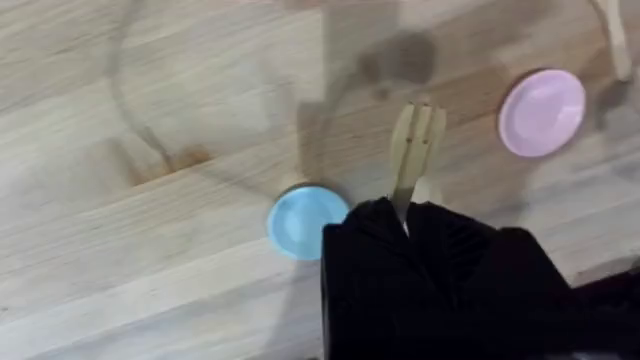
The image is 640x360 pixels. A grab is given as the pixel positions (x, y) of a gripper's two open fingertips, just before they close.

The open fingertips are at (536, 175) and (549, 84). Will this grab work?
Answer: No

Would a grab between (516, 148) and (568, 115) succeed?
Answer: No

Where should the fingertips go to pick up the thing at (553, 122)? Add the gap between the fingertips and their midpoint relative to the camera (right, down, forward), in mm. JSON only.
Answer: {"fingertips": [[514, 157], [560, 64]], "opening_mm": 90, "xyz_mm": [204, -66, 339]}

